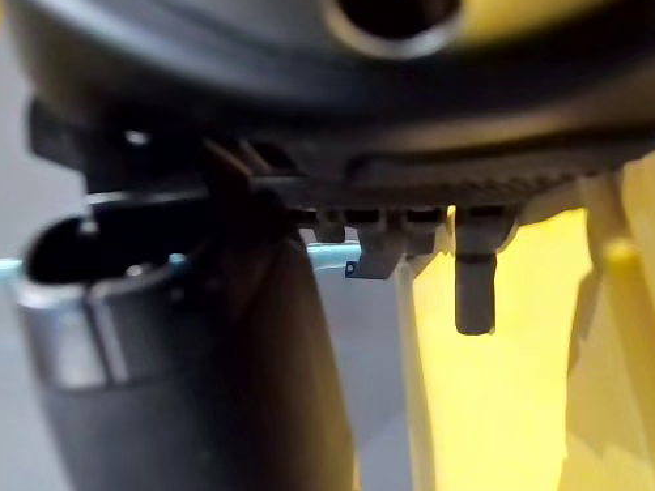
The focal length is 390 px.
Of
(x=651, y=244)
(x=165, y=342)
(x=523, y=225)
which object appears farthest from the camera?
(x=523, y=225)

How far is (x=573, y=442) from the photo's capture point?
0.112 metres

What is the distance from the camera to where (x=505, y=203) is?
8.0 cm

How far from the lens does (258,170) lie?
0.069m

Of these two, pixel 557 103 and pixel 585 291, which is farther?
pixel 585 291

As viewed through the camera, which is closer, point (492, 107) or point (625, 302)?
point (492, 107)

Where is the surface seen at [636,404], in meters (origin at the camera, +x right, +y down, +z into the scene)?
(0.077, 0.040, 0.090)

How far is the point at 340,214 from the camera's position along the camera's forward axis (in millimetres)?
97

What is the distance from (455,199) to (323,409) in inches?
1.84

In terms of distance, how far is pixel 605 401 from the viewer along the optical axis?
10.0 cm

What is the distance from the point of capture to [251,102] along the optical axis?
55 mm

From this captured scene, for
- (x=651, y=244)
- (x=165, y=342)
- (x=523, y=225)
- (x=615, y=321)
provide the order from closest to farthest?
(x=165, y=342) < (x=651, y=244) < (x=615, y=321) < (x=523, y=225)

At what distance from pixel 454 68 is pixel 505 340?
0.120m

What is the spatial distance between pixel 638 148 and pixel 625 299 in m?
0.048

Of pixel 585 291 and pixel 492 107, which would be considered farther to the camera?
pixel 585 291

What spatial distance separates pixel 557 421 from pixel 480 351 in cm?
4.0

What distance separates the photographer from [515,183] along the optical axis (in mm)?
70

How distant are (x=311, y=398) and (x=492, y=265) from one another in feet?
0.263

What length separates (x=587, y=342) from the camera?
10.5 cm

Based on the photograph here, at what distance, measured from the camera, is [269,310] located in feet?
0.195

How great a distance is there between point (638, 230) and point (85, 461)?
98mm

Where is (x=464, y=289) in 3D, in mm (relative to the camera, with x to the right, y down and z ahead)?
(45, 14, 126)

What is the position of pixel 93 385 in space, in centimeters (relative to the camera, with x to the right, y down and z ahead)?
(-2.7, 1.6, 4.7)
